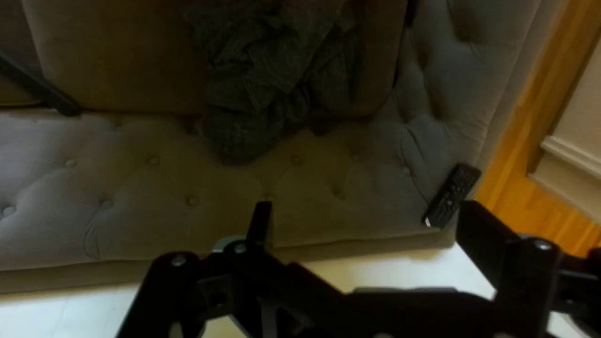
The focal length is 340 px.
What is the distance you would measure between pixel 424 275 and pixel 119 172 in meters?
0.740

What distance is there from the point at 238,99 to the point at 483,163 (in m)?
0.563

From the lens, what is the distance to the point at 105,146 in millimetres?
744

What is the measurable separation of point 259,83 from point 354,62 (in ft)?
0.939

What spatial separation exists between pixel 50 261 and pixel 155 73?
1.398 feet

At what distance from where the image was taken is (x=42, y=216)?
0.628 m

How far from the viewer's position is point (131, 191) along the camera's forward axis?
68.8cm

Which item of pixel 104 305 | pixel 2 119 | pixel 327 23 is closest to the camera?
pixel 327 23

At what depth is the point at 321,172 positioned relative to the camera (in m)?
0.818

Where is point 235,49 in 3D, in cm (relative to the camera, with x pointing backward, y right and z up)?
(-61.6, -11.9, 21.7)

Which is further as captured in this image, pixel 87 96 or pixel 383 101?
pixel 383 101

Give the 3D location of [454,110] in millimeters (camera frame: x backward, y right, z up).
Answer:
(-749, 330, 132)

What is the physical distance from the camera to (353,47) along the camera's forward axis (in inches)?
29.71

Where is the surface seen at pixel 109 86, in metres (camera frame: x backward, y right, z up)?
(-0.762, -0.427, 0.187)

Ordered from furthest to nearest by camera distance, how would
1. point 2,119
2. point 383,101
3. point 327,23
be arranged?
point 383,101 > point 2,119 > point 327,23

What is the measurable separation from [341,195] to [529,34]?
0.482 meters

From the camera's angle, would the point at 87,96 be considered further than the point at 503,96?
Yes

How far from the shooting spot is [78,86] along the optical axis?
75.1 cm

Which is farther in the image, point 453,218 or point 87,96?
point 453,218

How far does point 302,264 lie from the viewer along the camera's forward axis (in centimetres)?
81.3

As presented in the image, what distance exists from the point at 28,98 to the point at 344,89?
0.685m

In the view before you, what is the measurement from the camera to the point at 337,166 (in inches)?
33.28

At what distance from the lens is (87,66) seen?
0.731 meters
